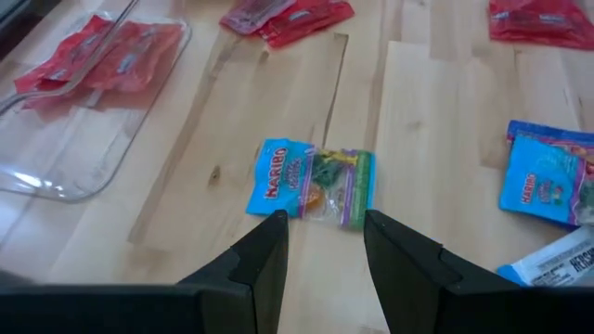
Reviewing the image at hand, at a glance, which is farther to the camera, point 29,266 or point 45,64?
point 45,64

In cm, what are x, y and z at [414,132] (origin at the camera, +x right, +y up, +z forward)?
(10.3, 3.4, 26.8)

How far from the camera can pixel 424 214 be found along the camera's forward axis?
0.759 feet

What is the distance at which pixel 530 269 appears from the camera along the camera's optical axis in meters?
0.203

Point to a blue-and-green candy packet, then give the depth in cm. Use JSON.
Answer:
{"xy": [311, 182], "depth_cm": 24.0}

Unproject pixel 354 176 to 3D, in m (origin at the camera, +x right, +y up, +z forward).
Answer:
(0.044, -0.005, 0.243)

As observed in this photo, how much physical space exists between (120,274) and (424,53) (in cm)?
34.3

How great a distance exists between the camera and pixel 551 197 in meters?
0.216

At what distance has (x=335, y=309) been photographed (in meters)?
0.201

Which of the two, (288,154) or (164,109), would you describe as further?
(164,109)

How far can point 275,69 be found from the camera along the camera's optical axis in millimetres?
308

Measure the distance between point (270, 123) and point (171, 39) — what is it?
0.510ft

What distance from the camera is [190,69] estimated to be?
1.016 ft

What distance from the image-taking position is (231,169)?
25.3 cm

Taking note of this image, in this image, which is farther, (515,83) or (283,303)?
(515,83)

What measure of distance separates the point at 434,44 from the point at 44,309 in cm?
37.0

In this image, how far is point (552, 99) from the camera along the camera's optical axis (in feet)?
0.928

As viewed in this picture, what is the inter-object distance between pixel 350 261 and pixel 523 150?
0.554 ft
